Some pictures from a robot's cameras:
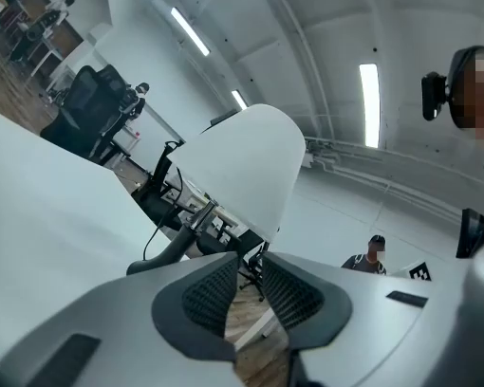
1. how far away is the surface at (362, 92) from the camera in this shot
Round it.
5 ft
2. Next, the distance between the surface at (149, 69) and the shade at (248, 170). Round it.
14 ft
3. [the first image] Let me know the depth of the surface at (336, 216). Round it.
8 ft
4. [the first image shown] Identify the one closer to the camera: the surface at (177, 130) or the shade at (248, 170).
the shade at (248, 170)
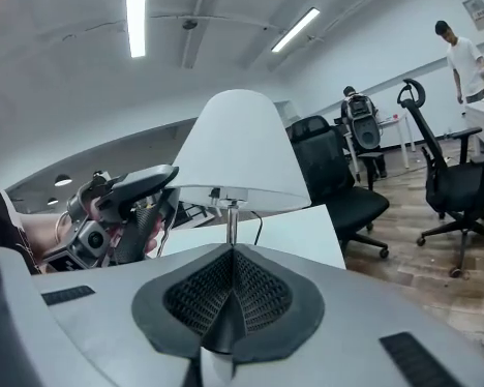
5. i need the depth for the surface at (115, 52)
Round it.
5 ft
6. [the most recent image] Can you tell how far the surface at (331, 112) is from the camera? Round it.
11 ft
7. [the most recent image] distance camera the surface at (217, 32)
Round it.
7 ft
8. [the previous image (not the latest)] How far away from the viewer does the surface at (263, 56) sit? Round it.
7 ft
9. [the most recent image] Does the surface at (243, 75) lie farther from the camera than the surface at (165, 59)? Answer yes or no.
yes
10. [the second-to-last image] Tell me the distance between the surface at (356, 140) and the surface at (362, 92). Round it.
4 ft
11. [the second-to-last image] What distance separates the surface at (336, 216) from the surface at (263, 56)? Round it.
12 ft
